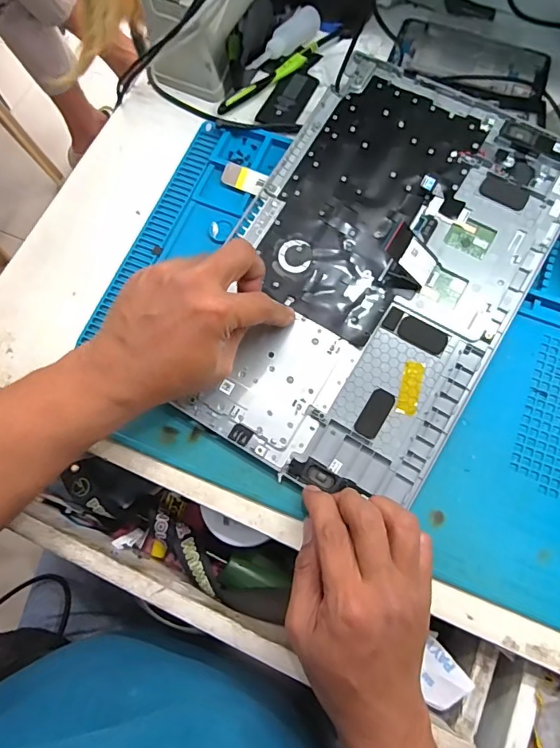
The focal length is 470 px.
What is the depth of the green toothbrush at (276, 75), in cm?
47.7
